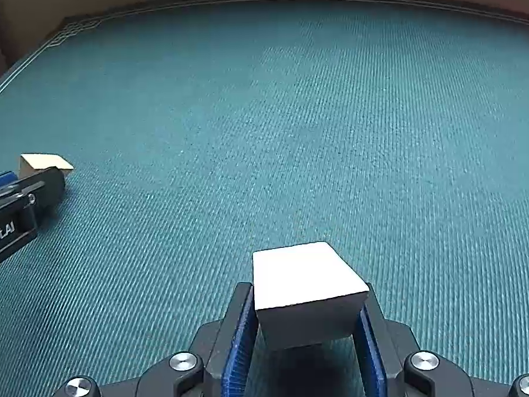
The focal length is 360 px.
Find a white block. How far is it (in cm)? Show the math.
Position in the image: (310, 298)
Opposite edges: (254, 302), (367, 285)
Apparent span = √((367 - 254)² + (302 - 285)²) = 114 px
Physical span ≈ 3.0 cm
Depth = focal length · physical span / apparent span = 360 · 3.0 / 114 = 9.5 cm
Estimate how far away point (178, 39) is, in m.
0.314
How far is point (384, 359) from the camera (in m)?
0.076
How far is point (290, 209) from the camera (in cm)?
17.5
